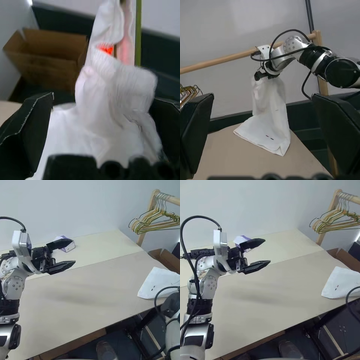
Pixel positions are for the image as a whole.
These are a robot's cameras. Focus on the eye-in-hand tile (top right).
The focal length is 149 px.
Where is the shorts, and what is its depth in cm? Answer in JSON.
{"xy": [269, 108], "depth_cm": 58.8}
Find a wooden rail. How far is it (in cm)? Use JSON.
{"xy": [222, 60], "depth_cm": 66.4}
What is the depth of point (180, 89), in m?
0.684
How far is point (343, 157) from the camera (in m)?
0.072
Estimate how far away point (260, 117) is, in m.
0.638
